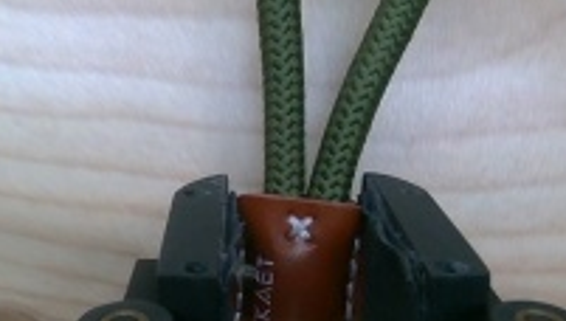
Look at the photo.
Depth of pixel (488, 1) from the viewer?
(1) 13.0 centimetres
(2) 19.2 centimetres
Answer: 1
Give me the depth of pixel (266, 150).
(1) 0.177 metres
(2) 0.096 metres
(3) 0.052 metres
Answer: 2
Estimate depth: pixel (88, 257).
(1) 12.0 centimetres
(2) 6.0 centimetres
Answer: 1
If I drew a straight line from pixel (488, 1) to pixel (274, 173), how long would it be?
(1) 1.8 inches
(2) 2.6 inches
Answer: 2
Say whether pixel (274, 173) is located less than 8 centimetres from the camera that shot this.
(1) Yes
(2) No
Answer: 2
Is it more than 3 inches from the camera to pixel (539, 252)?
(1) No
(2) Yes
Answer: 2
